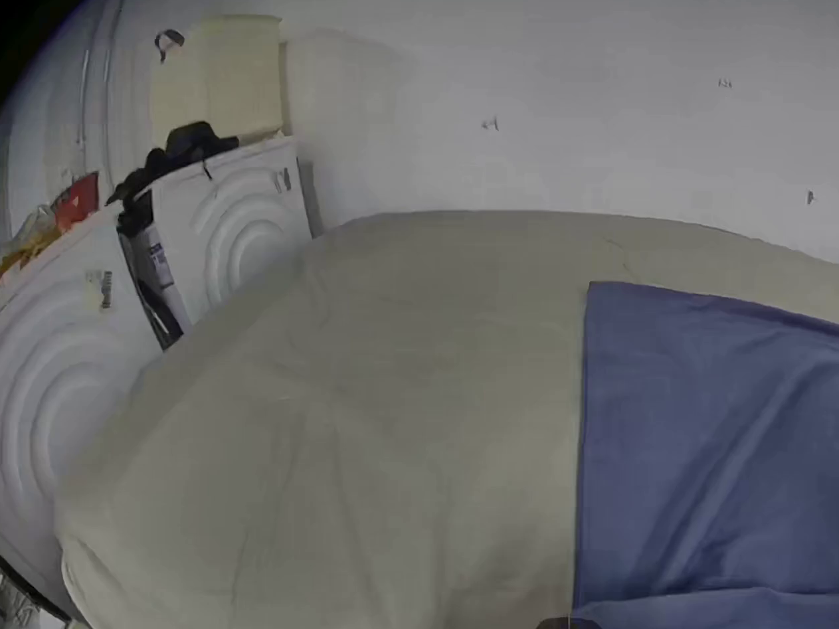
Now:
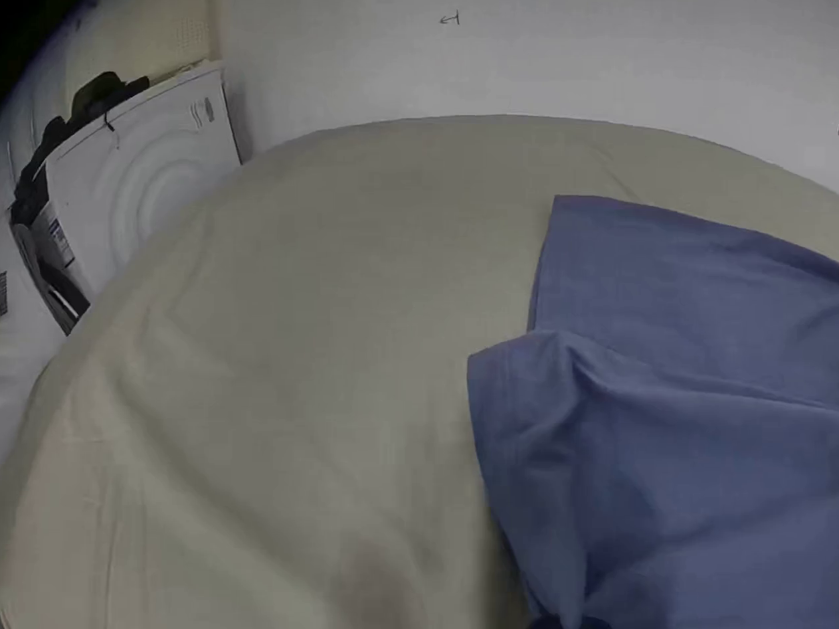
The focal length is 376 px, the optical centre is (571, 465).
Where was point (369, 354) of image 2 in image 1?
[496, 364]
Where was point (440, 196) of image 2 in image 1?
[512, 280]
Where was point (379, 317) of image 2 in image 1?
[497, 347]
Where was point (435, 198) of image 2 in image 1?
[509, 281]
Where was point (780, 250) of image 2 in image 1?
[731, 306]
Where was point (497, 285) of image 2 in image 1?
[561, 334]
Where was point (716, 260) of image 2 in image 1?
[687, 317]
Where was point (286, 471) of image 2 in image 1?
[457, 412]
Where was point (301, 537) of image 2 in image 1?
[472, 437]
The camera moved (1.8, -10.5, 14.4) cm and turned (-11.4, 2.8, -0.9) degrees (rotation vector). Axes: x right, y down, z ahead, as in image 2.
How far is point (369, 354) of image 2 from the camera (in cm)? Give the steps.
Same point in image 1: (496, 364)
Lens distortion: too large to triangulate
Depth ≈ 16.8 cm
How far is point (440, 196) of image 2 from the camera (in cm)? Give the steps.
Same point in image 1: (512, 280)
Lens distortion: too large to triangulate
Depth ≈ 26.7 cm
